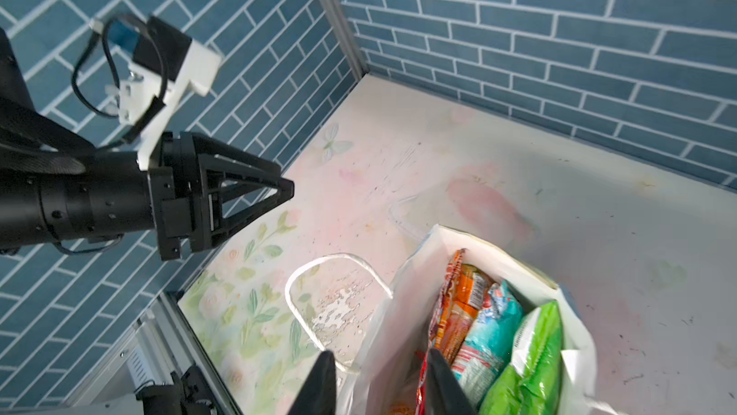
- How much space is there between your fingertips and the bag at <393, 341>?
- 23.0 cm.
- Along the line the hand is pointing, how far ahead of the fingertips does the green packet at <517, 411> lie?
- 9.4 cm.
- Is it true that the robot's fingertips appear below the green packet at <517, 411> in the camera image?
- No.
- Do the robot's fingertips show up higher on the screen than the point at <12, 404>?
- Yes.
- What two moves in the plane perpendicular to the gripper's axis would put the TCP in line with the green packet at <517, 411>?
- Right by 12.4 cm; down by 19.0 cm.
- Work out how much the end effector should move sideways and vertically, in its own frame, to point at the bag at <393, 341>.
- Right by 2.0 cm; down by 17.6 cm.
